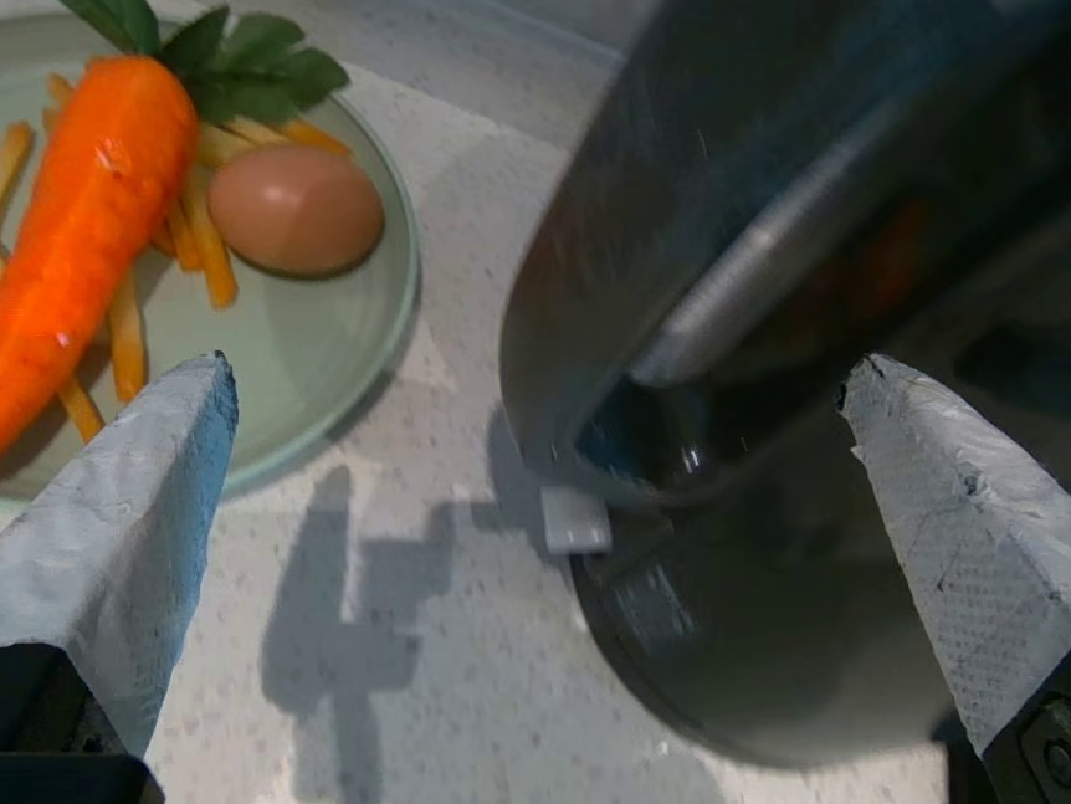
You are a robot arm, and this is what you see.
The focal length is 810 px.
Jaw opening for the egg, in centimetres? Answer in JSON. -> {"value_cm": 5.9}
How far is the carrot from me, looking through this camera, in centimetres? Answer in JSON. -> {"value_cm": 23.9}
